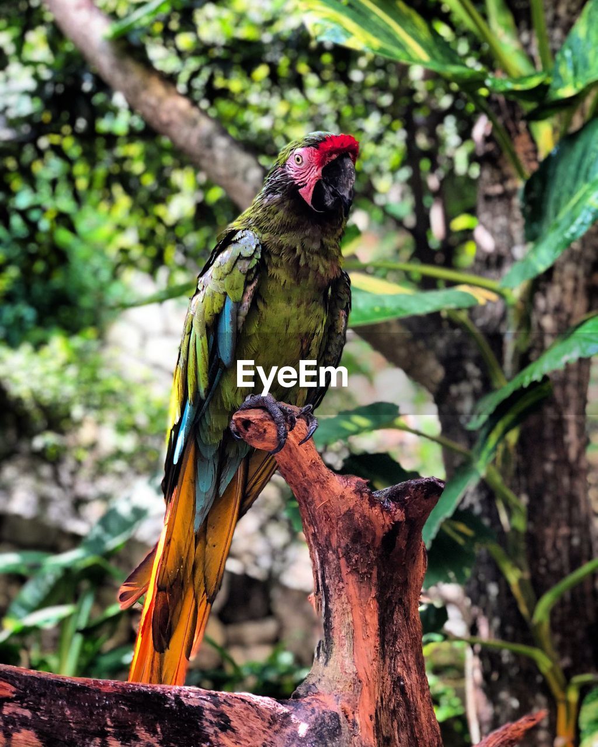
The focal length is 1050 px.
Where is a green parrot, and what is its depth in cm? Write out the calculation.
Pixel: (227, 327)
Edge pixels: (145, 681), (324, 132)
Apparent size = √((324 - 145)² + (681 - 132)²) = 577 px
Real size ≈ 70.0 cm
Distance = focal length × real size / apparent size = 1050 × 70.0 / 577 = 127.4 cm
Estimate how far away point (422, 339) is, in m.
1.81
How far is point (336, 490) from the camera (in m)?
1.18
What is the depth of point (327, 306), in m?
1.31
